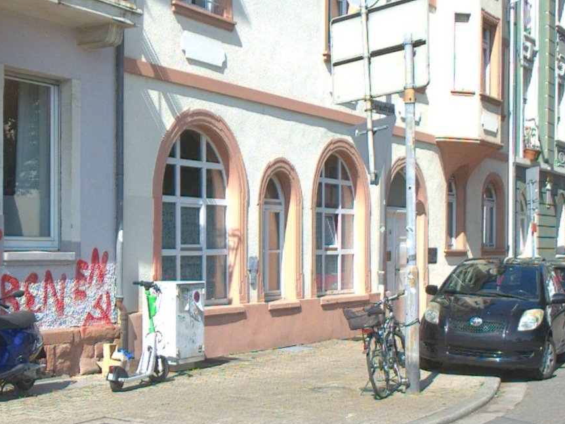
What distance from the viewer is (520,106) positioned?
1174 inches

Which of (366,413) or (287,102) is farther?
(287,102)

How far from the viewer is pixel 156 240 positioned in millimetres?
14293

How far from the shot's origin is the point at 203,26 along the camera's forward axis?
50.8ft

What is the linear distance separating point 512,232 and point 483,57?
534 centimetres

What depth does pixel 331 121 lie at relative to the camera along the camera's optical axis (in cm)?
1924

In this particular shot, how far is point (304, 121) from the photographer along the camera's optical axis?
1837 centimetres

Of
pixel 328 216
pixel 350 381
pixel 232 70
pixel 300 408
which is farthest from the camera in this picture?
pixel 328 216

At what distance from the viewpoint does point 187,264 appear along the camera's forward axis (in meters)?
15.5

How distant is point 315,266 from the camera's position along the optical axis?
18622 mm

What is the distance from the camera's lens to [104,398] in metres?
11.1

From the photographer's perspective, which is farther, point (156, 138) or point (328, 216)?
point (328, 216)

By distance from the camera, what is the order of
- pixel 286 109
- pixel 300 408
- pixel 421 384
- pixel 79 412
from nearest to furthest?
pixel 79 412 → pixel 300 408 → pixel 421 384 → pixel 286 109

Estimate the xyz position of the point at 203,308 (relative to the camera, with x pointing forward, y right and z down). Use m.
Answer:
(13.96, -1.05, 1.22)

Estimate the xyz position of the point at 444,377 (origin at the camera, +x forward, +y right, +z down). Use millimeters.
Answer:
(13871, 2076, 2030)

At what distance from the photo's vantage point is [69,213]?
42.0ft

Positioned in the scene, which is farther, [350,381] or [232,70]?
[232,70]

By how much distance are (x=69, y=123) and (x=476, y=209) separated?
613 inches

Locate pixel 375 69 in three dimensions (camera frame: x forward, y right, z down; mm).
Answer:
(12875, 1088, -1608)

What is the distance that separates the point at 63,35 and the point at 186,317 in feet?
12.3

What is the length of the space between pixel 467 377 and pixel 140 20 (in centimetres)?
595

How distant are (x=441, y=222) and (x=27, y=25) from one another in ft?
45.7

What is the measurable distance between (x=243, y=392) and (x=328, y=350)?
5770 millimetres
